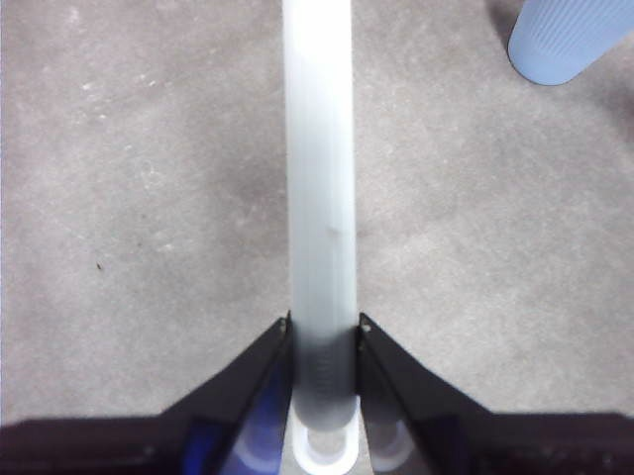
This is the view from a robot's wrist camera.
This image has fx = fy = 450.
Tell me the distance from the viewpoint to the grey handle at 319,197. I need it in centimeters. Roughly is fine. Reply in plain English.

Roughly 11 cm.

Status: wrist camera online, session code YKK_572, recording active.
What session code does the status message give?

The session code is YKK_572.

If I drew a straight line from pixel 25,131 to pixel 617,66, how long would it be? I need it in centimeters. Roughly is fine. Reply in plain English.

Somewhere around 44 cm.

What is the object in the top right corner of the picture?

A ridged, cup-like container

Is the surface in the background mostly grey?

Yes, it is

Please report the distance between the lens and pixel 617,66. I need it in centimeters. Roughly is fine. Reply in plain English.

Roughly 34 cm.

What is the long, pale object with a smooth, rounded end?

A rod or handle

